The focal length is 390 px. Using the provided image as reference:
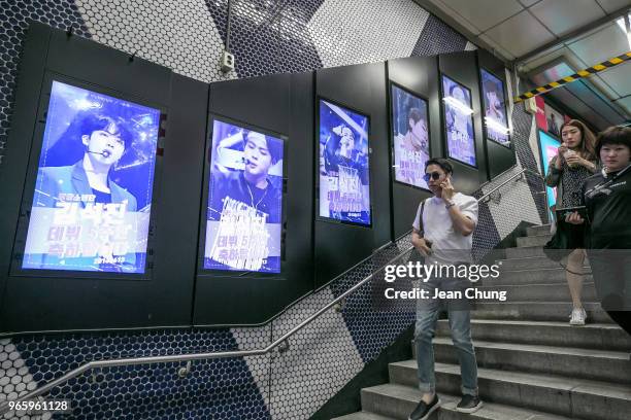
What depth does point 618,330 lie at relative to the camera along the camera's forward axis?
234 centimetres

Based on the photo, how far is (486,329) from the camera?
9.96 feet

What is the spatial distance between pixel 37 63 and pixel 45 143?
1.44 ft

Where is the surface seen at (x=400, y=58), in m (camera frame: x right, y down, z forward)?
(0.93, -1.66, 4.24)

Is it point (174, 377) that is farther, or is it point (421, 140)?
point (421, 140)

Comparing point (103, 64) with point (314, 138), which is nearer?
point (103, 64)

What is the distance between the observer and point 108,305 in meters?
2.07

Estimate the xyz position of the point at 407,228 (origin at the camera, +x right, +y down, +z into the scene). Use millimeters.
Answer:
(889, 174, 3734)

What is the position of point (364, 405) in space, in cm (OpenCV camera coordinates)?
(37, 146, 289)

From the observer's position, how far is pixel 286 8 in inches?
131

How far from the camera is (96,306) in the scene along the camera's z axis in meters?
2.04

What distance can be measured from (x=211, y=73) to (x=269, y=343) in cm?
193

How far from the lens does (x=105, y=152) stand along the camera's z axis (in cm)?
220

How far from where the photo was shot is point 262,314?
2596 millimetres

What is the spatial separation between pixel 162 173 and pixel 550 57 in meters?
6.42

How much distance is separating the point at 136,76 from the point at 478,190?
4043 mm

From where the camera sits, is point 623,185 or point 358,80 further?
point 358,80

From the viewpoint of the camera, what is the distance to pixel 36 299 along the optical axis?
1.89 m

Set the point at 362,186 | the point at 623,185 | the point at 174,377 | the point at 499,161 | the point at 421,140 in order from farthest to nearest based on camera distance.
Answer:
the point at 499,161, the point at 421,140, the point at 362,186, the point at 174,377, the point at 623,185

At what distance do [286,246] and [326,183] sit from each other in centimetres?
67

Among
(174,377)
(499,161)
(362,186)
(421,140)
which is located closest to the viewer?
(174,377)

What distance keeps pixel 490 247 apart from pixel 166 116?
3920 mm

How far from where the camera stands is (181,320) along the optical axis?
7.52 feet
